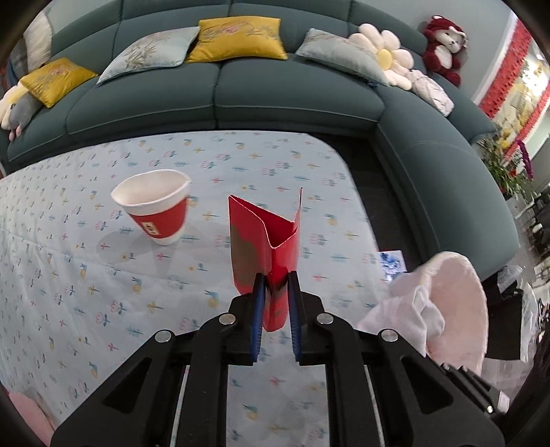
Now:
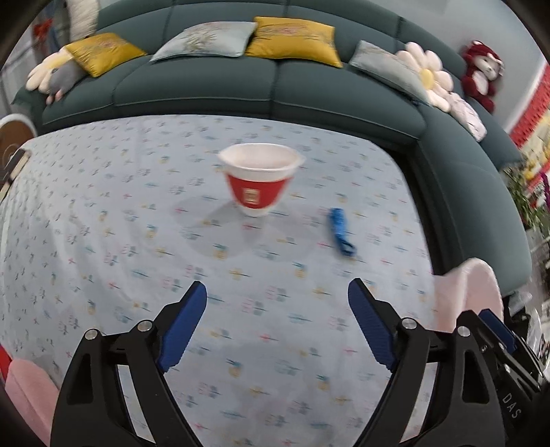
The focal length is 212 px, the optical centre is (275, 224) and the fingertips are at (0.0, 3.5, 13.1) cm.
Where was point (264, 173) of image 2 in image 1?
[150, 206]
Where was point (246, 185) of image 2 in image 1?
[141, 219]
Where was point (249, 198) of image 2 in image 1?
[150, 230]
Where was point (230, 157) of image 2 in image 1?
[119, 197]
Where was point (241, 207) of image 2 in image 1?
[151, 238]
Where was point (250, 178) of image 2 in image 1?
[141, 212]
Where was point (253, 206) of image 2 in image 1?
[158, 236]
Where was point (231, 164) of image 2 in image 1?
[120, 203]
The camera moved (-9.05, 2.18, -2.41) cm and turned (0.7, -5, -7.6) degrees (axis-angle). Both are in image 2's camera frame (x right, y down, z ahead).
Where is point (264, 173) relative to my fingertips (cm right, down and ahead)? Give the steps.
Match in image 1: (150, 206)
Lens distortion: too large to triangulate
Depth by eye ~ 20.6 cm
Right of the camera = (x - centre x) * depth / focal length = (264 - 275) * 20.6 / 212 = -1.1 cm
Down from the camera = (y - centre y) * depth / focal length = (173 - 224) * 20.6 / 212 = -5.0 cm
From the fingertips = (right, down, depth) - fingertips = (-1.1, -5.0, 20.6) - (0.0, 3.5, 13.1) = (-1.1, -8.5, 7.5) cm
If I closed now, would that point be between the fingertips? no
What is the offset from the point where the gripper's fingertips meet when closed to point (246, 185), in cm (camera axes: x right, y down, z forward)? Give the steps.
Match in image 1: (141, 219)
Lens distortion: too large to triangulate
Depth by eye ~ 22.4 cm
Right of the camera ~ -3.2 cm
Down from the camera ~ -4.2 cm
From the fingertips = (right, down, depth) - fingertips = (-3.2, -4.2, 22.4) - (0.0, 3.5, 13.1) = (-3.2, -7.7, 9.3) cm
If I closed now, would that point be between the fingertips? no
